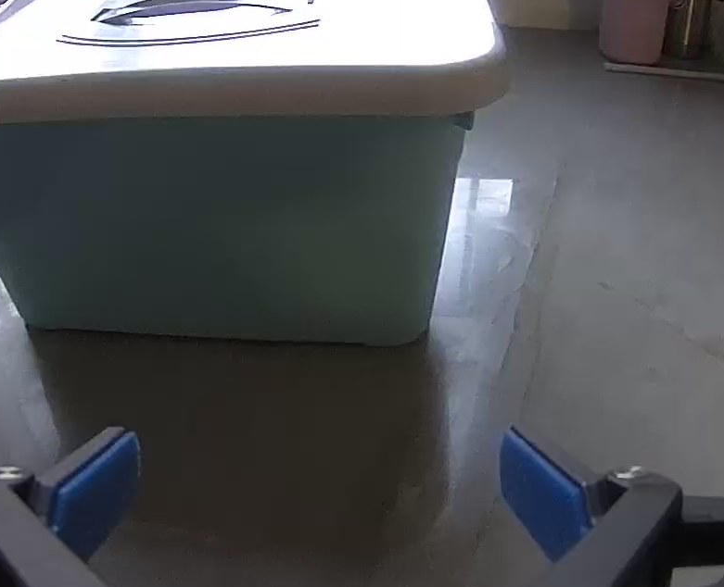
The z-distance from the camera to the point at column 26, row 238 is 35 centimetres.
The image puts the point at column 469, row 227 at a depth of 49 centimetres.
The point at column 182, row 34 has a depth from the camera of 31 centimetres.
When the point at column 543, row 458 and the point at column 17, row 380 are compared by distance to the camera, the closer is the point at column 543, row 458.
